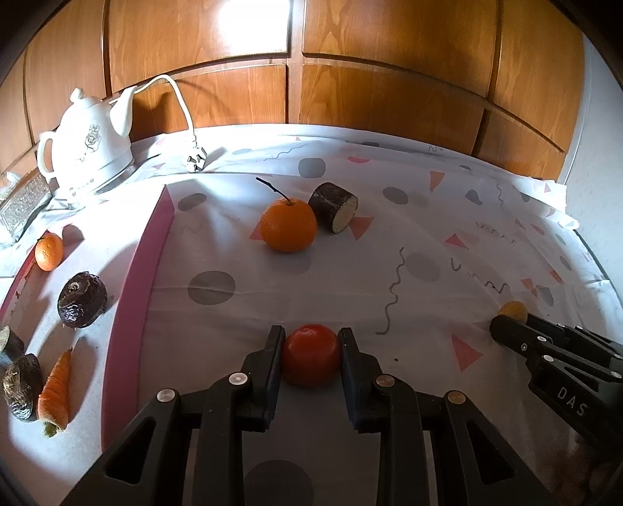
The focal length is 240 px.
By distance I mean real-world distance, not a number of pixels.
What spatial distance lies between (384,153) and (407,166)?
84 mm

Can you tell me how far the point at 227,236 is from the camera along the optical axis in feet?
0.580

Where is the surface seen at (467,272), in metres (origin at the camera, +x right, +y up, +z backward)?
(0.136, 0.000, -0.174)

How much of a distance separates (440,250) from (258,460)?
20.6cm

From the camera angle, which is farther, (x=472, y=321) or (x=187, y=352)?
(x=472, y=321)

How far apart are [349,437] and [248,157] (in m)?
0.332

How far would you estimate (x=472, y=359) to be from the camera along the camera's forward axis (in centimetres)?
11.7

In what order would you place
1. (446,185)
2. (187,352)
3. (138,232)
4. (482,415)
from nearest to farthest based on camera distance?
(482,415), (187,352), (138,232), (446,185)

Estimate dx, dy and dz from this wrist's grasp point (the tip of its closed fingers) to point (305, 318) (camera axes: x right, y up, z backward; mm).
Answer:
(-2, 9, -2)

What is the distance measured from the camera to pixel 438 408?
6.3cm

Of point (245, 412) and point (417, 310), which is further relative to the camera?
point (417, 310)

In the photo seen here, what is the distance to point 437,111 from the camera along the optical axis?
1.069 ft

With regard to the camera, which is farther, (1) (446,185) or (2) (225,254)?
(1) (446,185)

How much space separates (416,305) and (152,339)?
0.164 metres

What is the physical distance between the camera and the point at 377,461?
7.9 cm

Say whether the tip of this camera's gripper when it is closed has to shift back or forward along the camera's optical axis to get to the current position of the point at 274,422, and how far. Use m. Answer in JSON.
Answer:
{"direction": "back", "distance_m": 0.040}

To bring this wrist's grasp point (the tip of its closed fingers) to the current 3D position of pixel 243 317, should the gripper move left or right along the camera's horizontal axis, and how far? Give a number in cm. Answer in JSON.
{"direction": "left", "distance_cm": 3.7}

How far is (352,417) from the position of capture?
7.0 centimetres

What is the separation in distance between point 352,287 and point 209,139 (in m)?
0.350

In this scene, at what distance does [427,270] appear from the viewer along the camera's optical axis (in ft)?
0.564

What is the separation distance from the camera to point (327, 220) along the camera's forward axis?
0.178m

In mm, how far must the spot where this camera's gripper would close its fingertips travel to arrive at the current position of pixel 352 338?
30

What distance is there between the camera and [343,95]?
0.324 m

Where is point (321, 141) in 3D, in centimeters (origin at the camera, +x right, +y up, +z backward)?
(1.9, 20.5, -33.9)

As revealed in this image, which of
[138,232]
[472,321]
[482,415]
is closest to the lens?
[482,415]

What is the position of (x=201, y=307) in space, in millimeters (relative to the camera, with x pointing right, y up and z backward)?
(-63, -21, -130)

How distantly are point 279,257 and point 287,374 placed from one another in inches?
3.38
